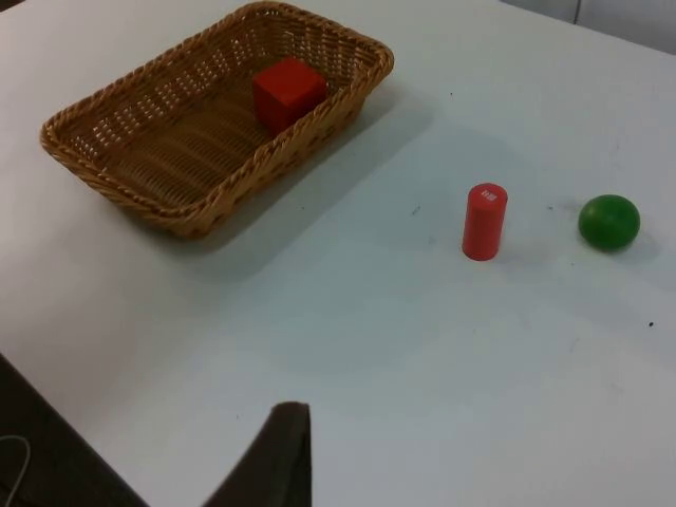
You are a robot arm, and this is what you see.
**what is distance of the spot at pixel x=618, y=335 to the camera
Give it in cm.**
About 46.6 cm.

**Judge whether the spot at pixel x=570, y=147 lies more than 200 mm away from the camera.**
yes

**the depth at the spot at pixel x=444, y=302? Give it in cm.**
About 49.6 cm from the camera.

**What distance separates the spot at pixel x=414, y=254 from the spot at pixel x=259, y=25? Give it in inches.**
Roughly 13.0 in in a straight line.

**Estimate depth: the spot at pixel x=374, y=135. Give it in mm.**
Roughly 640 mm.

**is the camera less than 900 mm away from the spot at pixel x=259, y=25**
yes

